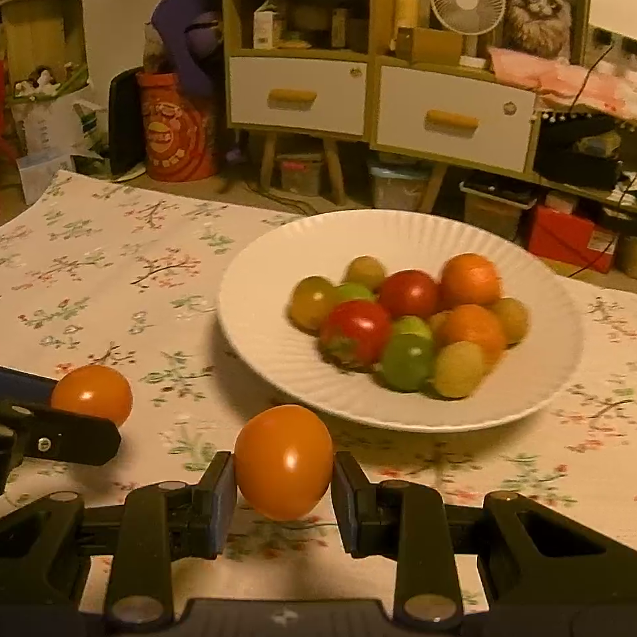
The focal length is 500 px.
Query: From where this photo was taken, how far away is the red tomato at column 354, row 333? Answer in cm. Roughly is fine. Don't use digits.
Result: twenty-five centimetres
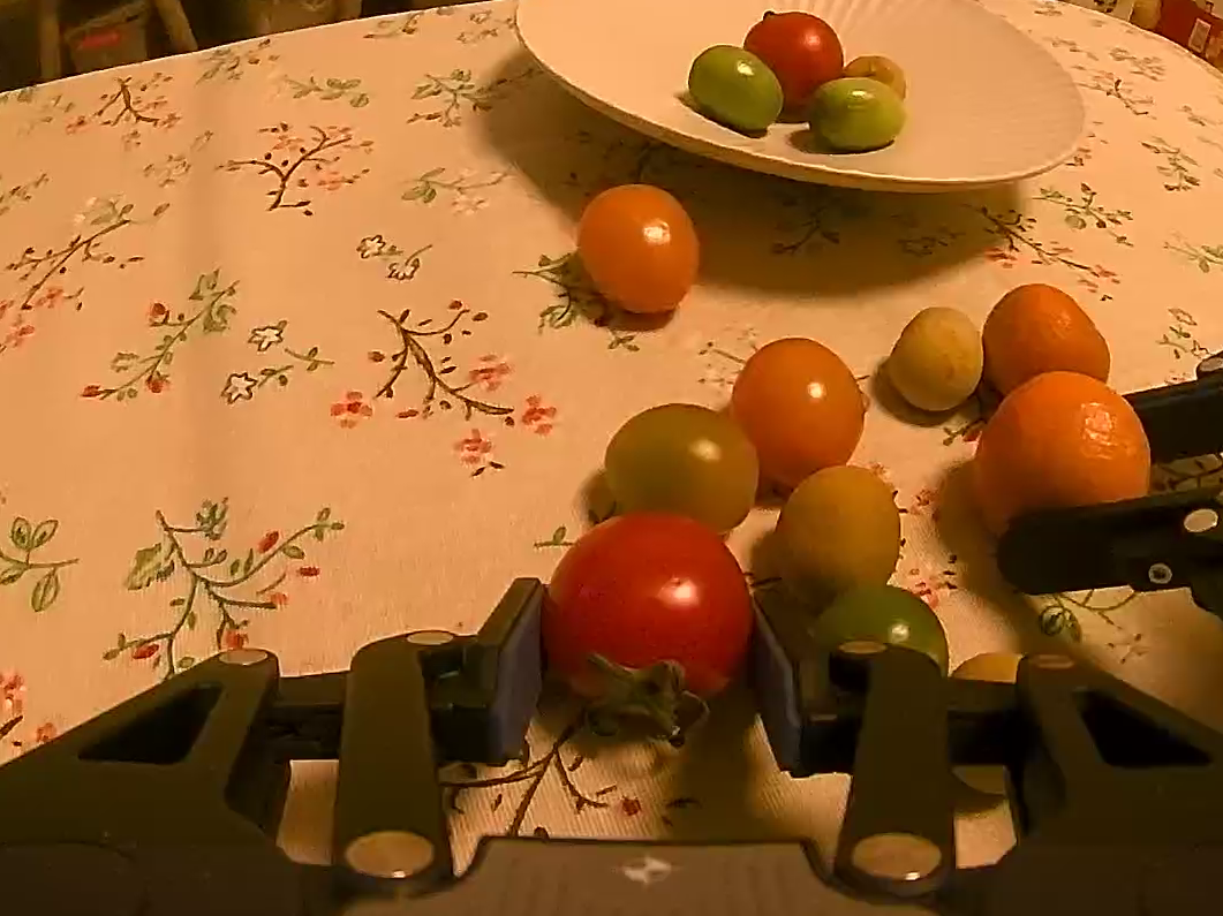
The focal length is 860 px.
Query: From where this photo was taken, how far away is the white fluted plate? Answer in cm. Roughly is fine. Don't use digits.
Result: thirty-one centimetres
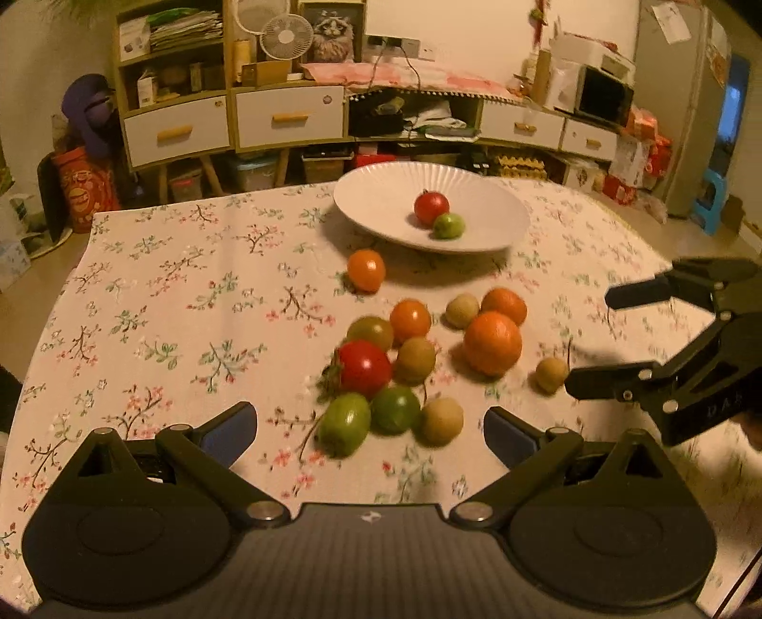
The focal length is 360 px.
Query: From where this photo was taken, how far away is the red tomato at column 432, row 205? Answer in cm. Roughly is fine. Don't use digits.
Result: thirty-six centimetres
